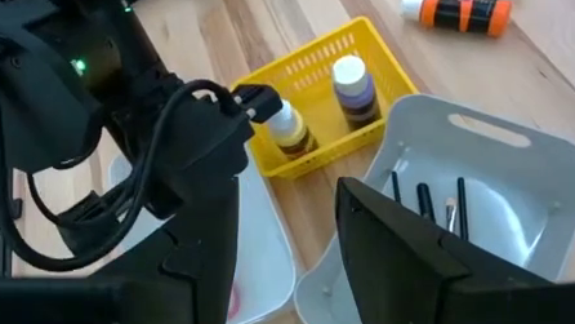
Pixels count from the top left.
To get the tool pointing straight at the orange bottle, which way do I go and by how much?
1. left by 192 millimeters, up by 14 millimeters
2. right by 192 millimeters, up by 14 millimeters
2. right by 192 millimeters, up by 14 millimeters

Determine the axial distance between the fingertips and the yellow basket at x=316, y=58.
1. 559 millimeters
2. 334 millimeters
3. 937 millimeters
2. 334 millimeters

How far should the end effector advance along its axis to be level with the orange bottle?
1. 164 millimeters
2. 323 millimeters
2. 323 millimeters

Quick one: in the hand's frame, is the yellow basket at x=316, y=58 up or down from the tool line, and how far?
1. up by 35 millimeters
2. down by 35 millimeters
2. down by 35 millimeters

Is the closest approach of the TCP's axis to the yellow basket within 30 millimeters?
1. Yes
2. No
2. No

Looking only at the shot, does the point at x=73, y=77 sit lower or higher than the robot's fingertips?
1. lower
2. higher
2. higher

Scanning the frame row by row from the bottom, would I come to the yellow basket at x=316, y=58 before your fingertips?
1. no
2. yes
1. no

